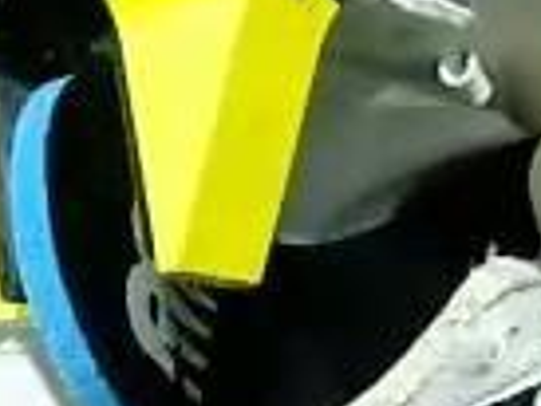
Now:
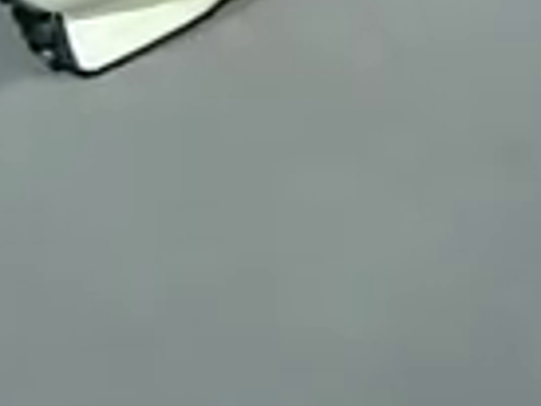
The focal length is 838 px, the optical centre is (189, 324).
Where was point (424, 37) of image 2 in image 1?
out of view
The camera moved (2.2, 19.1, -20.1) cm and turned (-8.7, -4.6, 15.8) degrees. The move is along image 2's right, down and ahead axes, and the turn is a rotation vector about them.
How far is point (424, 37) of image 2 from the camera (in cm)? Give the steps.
In image 1: out of view, so can't triangulate
Depth ≈ 37.2 cm
